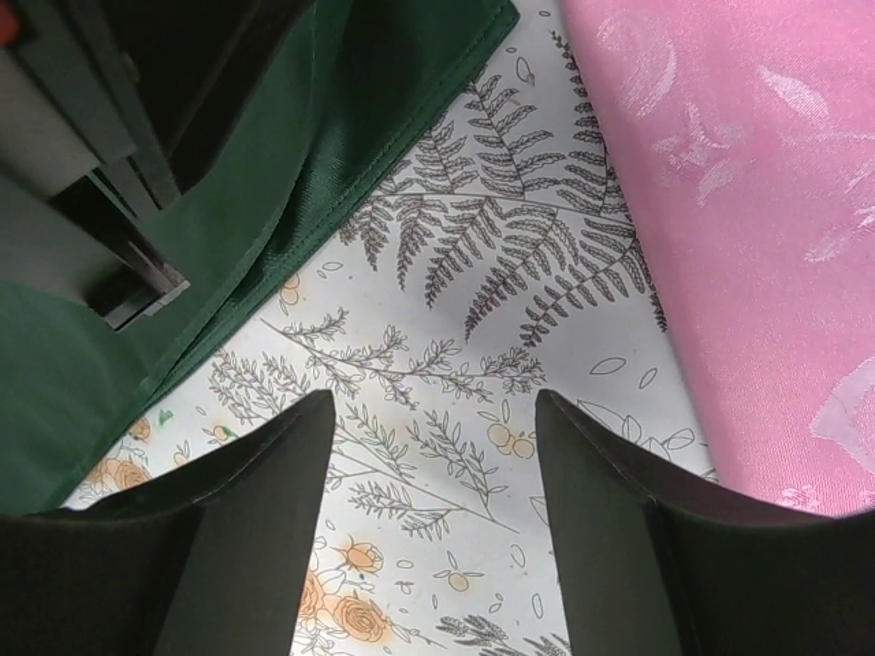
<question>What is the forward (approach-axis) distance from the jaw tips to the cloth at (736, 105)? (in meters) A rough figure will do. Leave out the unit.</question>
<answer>0.06</answer>
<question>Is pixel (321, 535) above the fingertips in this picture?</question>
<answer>no</answer>
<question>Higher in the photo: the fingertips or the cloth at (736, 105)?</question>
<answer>the cloth at (736, 105)</answer>
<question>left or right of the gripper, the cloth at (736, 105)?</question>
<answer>right</answer>
